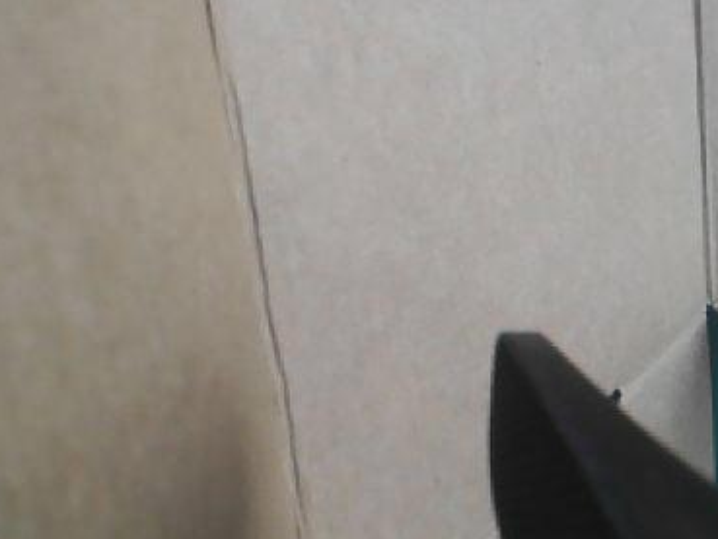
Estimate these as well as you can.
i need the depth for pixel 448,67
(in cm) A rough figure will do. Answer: Around 19 cm.
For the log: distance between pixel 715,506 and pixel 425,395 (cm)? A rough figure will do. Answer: Best guess: 12 cm.
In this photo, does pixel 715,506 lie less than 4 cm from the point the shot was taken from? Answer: Nope.
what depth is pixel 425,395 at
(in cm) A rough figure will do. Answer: Its depth is about 20 cm.
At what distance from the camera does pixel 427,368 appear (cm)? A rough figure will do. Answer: Close to 20 cm.
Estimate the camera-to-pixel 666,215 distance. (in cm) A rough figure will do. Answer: 28 cm, roughly.
